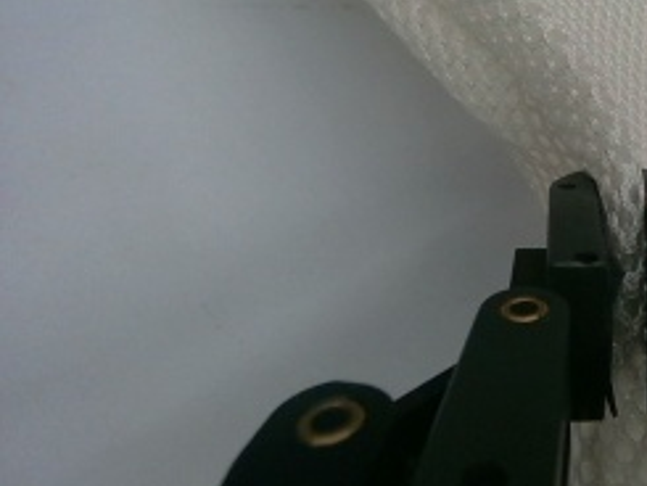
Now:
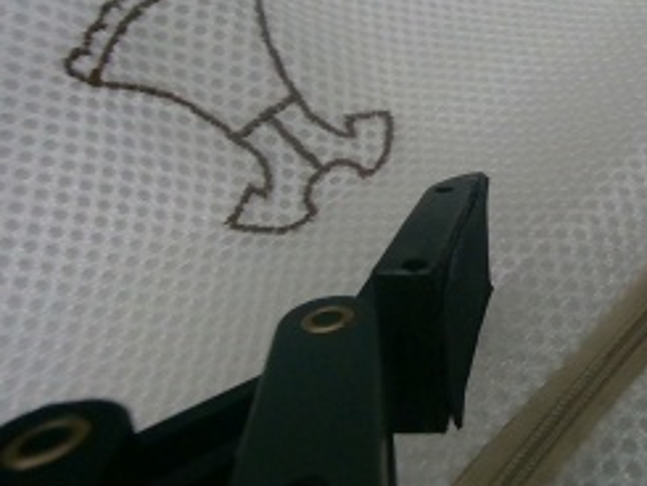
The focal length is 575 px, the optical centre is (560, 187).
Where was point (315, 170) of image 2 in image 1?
moved
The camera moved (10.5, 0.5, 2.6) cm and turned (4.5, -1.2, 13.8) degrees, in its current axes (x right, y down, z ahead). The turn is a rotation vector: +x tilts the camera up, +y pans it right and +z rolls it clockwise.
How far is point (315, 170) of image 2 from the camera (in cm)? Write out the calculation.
In image 1: it moved, so can't triangulate
Depth ~ 14.8 cm
